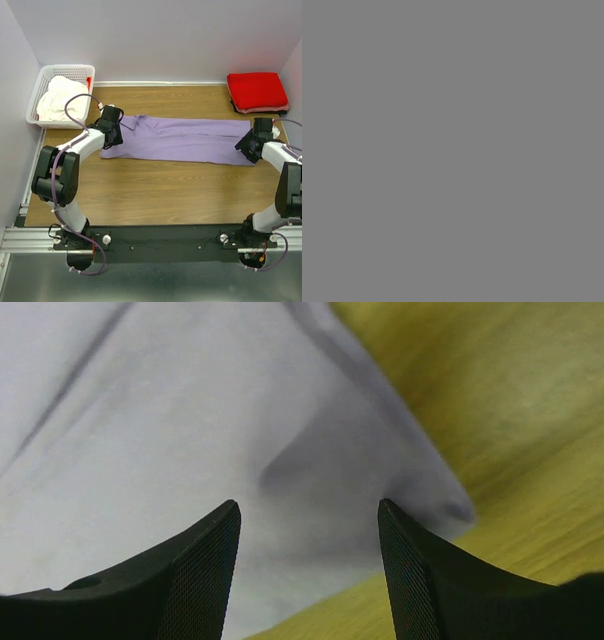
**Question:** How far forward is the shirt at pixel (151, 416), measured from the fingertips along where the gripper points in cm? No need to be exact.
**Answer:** 4 cm

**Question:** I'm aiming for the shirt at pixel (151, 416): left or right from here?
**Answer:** left

